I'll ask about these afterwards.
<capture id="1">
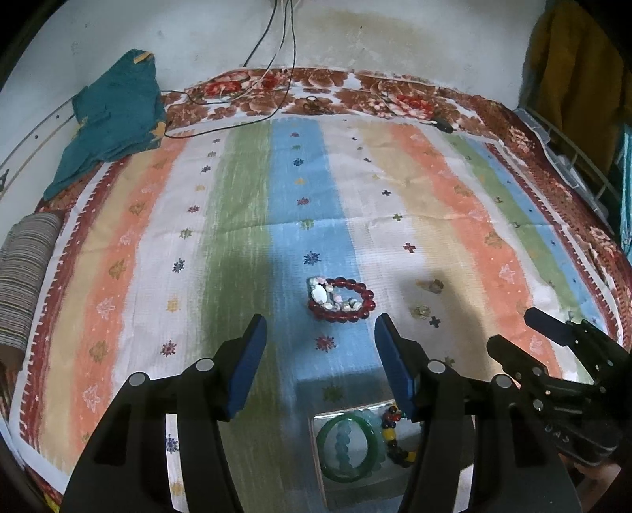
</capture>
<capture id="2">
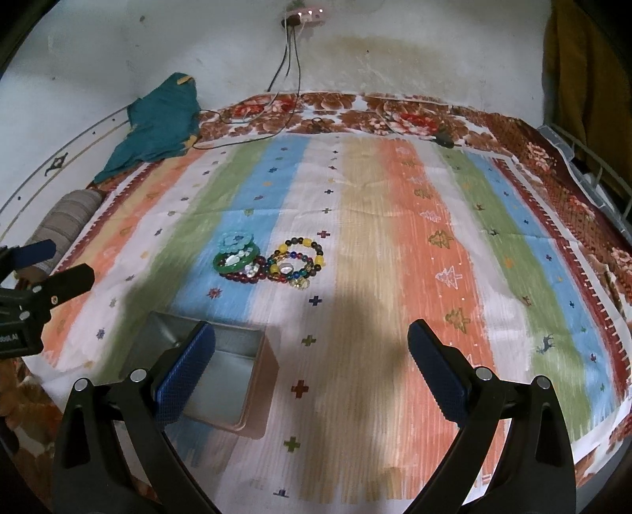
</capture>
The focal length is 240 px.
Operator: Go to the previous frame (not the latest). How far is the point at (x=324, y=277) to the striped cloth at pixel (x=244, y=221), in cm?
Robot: 15.2 centimeters
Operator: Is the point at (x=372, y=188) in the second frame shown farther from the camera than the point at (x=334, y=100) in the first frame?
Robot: no
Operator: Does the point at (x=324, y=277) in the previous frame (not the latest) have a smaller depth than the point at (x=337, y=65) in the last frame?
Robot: yes
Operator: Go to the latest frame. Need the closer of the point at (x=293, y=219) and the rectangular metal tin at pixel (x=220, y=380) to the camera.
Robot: the rectangular metal tin at pixel (x=220, y=380)
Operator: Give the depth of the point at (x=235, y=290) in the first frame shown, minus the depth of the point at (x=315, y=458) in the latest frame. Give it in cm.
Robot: 12.1 centimeters
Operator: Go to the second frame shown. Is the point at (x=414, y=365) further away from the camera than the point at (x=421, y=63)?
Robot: no
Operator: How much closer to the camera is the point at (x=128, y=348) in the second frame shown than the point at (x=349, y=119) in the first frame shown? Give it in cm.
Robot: 34.9 centimeters
